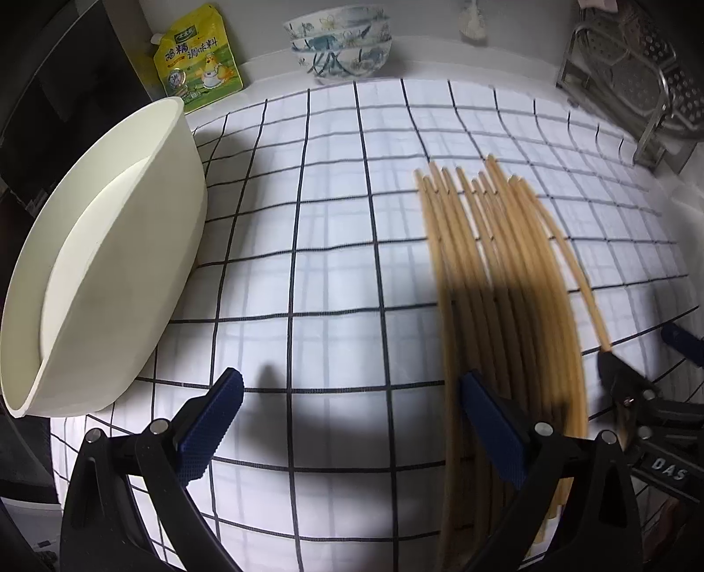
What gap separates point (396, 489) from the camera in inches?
3.84

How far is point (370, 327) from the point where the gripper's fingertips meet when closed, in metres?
0.02

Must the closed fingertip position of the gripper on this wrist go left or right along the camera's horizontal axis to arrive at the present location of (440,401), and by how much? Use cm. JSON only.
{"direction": "right", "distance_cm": 4.1}

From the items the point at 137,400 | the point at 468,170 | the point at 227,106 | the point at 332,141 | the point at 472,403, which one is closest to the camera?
the point at 472,403

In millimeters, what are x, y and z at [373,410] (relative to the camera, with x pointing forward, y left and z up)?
(115, -10, -52)

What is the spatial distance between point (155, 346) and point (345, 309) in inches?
4.60

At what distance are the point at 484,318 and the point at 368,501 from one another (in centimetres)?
10.5

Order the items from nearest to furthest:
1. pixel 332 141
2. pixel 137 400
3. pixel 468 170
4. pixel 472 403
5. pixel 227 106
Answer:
pixel 472 403, pixel 137 400, pixel 468 170, pixel 332 141, pixel 227 106

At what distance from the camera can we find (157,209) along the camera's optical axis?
0.10 meters

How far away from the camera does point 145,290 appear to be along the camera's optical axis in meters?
0.10

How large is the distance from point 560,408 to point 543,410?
0.47 inches

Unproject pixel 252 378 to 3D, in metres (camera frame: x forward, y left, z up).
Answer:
(0.126, 0.050, -0.042)

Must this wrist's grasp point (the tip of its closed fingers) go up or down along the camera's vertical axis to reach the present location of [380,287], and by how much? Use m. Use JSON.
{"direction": "up", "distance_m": 0.039}

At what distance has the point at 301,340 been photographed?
132 millimetres

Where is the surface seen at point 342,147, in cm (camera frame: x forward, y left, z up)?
(19.0, 0.8, 11.6)

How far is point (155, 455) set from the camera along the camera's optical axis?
0.05 meters

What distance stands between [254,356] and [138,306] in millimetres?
67

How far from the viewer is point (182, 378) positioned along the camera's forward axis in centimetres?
12.8

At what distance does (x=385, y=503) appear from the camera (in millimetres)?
95

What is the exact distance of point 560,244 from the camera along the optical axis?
13.8 cm

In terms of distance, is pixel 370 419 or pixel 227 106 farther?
pixel 227 106

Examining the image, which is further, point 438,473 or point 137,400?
point 137,400

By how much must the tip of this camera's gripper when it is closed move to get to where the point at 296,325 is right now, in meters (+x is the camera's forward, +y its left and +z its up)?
(0.005, 0.028, 0.019)

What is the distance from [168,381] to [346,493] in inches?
4.64

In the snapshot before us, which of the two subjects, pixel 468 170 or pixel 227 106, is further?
pixel 227 106

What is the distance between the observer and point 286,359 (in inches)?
5.06

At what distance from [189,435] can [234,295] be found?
9.6 centimetres
